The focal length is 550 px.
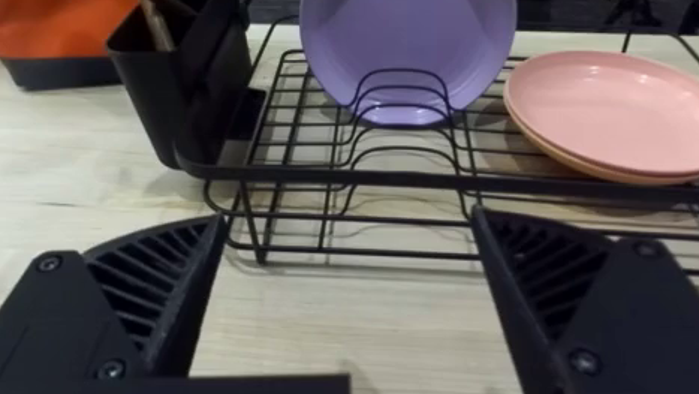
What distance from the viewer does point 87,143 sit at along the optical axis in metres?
0.466

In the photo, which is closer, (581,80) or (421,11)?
(421,11)

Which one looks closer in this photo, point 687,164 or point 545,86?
point 687,164

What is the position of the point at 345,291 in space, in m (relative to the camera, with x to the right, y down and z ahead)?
(-0.003, 0.061, 0.356)

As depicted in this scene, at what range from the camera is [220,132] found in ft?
1.302

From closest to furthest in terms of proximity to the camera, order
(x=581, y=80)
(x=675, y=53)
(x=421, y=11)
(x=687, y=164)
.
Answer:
(x=687, y=164) < (x=421, y=11) < (x=581, y=80) < (x=675, y=53)

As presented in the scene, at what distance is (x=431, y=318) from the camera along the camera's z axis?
342mm

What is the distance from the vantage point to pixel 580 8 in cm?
263.3

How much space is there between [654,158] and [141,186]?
0.394 metres

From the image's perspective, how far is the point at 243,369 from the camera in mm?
317

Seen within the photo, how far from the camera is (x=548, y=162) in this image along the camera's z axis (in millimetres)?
450

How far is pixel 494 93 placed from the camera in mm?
527

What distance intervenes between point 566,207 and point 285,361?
235 millimetres

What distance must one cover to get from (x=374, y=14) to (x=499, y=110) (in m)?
0.147

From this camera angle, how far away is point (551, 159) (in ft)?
1.490

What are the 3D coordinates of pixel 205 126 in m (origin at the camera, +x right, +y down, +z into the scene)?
(-0.098, -0.048, 0.370)

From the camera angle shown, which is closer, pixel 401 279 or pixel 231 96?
pixel 401 279

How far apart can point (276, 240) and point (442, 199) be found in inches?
5.10

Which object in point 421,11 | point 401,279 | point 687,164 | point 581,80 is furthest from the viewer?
point 581,80

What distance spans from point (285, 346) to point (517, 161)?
24.5 cm

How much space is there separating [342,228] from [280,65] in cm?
22.6

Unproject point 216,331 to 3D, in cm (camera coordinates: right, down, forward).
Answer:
(-8.1, 8.1, 33.4)

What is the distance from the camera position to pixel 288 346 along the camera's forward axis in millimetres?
327
